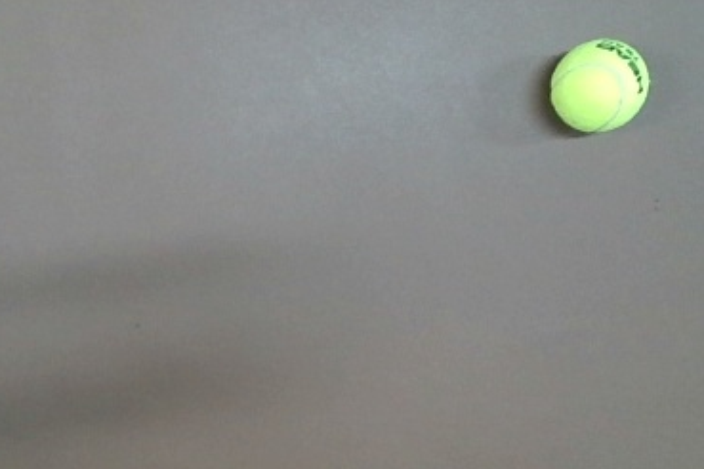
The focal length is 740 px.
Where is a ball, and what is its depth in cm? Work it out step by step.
Pixel: (600, 81)
Endpoints: (600, 39), (600, 130)
Apparent size = 130 − 39 = 91 px
Actual size ≈ 6.5 cm
Distance from the camera = focal length × actual size ÷ apparent size = 740 × 6.5 ÷ 91 = 52.9 cm
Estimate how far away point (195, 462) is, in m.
0.633
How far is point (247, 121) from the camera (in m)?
0.583
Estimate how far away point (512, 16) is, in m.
0.566
